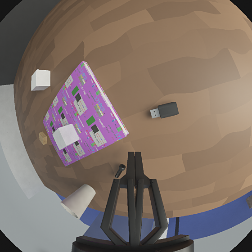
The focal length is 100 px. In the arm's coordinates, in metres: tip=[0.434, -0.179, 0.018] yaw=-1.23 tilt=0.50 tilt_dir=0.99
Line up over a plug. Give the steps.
Plug: at (165, 110)
Spot straight below the gripper: (138, 146)
Error right in the picture ≈ 0.036 m
Error up in the picture ≈ 0.063 m
Picture right, in the arm's axes = (cos(yaw), sin(yaw)) = (cos(-1.23), sin(-1.23)) = (0.334, -0.942)
Picture up, in the arm's axes = (-sin(yaw), cos(yaw)) = (0.942, 0.334)
Move = error right × picture right + error up × picture up = 0.036 × (0.334, -0.942) + 0.063 × (0.942, 0.334) = (0.071, -0.013) m
Target = tip + move = (0.434, -0.179) + (0.071, -0.013) = (0.505, -0.192) m
Length of the move = √(0.071² + (-0.013)²) = 0.072 m
Lined up before the move (within 0.02 m)? 0.072 ≥ 0.02, so no
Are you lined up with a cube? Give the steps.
Cube: at (40, 80)
Spot straight below the gripper: (138, 146)
Error right in the picture ≈ -0.251 m
Error up in the picture ≈ 0.140 m
Picture right, in the arm's axes = (cos(yaw), sin(yaw)) = (cos(-1.23), sin(-1.23)) = (0.334, -0.942)
Picture up, in the arm's axes = (-sin(yaw), cos(yaw)) = (0.942, 0.334)
Move = error right × picture right + error up × picture up = -0.251 × (0.334, -0.942) + 0.140 × (0.942, 0.334) = (0.048, 0.283) m
Target = tip + move = (0.434, -0.179) + (0.048, 0.283) = (0.482, 0.104) m
Length of the move = √(0.048² + 0.283²) = 0.287 m
Lined up (within 0.02 m)? 0.287 ≥ 0.02, so no
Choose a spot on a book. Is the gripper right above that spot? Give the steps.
Book: at (84, 116)
Spot straight below the gripper: (138, 146)
Error right in the picture ≈ -0.099 m
Error up in the picture ≈ 0.046 m
Picture right, in the arm's axes = (cos(yaw), sin(yaw)) = (cos(-1.23), sin(-1.23)) = (0.334, -0.942)
Picture up, in the arm's axes = (-sin(yaw), cos(yaw)) = (0.942, 0.334)
Move = error right × picture right + error up × picture up = -0.099 × (0.334, -0.942) + 0.046 × (0.942, 0.334) = (0.010, 0.109) m
Target = tip + move = (0.434, -0.179) + (0.010, 0.109) = (0.444, -0.070) m
Length of the move = √(0.010² + 0.109²) = 0.109 m
Lined up (within 0.02 m)? 0.109 ≥ 0.02, so no
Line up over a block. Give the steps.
Block: at (65, 136)
Spot straight below the gripper: (138, 146)
Error right in the picture ≈ -0.126 m
Error up in the picture ≈ 0.012 m
Picture right, in the arm's axes = (cos(yaw), sin(yaw)) = (cos(-1.23), sin(-1.23)) = (0.334, -0.942)
Picture up, in the arm's axes = (-sin(yaw), cos(yaw)) = (0.942, 0.334)
Move = error right × picture right + error up × picture up = -0.126 × (0.334, -0.942) + 0.012 × (0.942, 0.334) = (-0.031, 0.123) m
Target = tip + move = (0.434, -0.179) + (-0.031, 0.123) = (0.403, -0.056) m
Length of the move = √((-0.031)² + 0.123²) = 0.127 m
Lined up before the move (within 0.02 m)? 0.127 ≥ 0.02, so no
